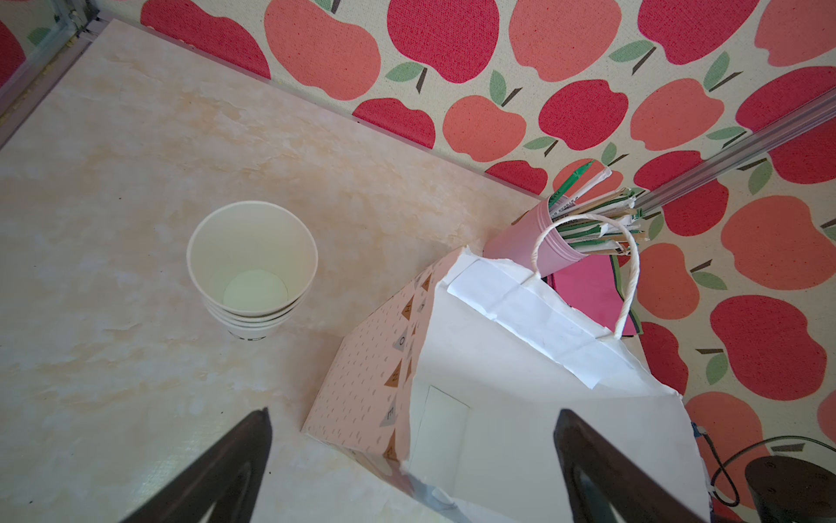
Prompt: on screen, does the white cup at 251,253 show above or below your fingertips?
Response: In the photo, the white cup at 251,253 is above the fingertips.

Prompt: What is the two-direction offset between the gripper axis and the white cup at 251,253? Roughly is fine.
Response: To center the white cup at 251,253 on the tool axis, the gripper moves 16 centimeters to the left and 4 centimeters down.

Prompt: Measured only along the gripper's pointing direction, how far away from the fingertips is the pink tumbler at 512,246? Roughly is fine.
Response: About 40 centimeters along the axis.

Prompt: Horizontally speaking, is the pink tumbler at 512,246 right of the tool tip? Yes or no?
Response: yes

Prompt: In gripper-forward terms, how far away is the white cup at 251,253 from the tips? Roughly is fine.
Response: 19 centimeters ahead.

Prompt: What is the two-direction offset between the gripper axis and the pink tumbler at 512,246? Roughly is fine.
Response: Move the gripper 17 centimeters to the right and 12 centimeters down.

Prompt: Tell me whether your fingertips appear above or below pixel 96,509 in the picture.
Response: In the picture, the fingertips are above pixel 96,509.

